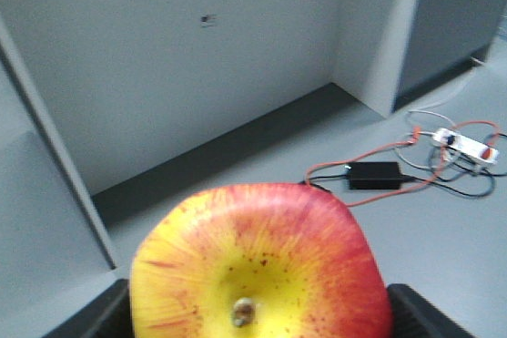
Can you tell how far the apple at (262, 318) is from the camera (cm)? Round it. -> 10 cm.
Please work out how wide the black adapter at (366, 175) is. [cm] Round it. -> 10 cm or so.
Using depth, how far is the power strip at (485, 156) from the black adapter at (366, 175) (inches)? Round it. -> They're about 17 in apart.
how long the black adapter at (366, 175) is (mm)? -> Looks like 204 mm.
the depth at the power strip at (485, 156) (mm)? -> Approximately 1573 mm.
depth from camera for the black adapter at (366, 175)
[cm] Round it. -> 149 cm.
